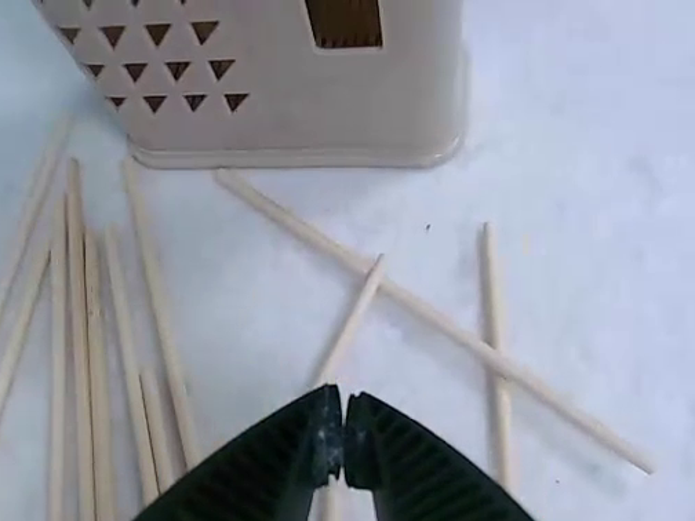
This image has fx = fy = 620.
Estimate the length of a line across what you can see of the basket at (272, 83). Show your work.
Actual size ≈ 15.1 cm
Edges: (94, 84), (468, 84)
Apparent size = 468 − 94 = 374 px
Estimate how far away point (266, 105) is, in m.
0.238
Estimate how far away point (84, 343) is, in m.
0.243
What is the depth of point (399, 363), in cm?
22.1
